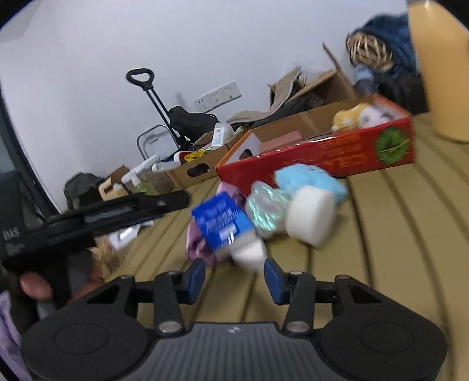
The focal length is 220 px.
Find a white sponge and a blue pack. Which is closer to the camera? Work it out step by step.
White sponge: pixel (311, 212), depth ≈ 20.1 cm
Blue pack: pixel (220, 220), depth ≈ 24.6 cm
Comparison: 20.1 < 24.6
Closer to the camera: white sponge
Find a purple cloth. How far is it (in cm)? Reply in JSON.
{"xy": [196, 245], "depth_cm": 26.7}
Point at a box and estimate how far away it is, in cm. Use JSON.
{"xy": [357, 151], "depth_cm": 26.3}
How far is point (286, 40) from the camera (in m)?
0.757
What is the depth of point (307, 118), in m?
0.463
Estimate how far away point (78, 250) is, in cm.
14.2
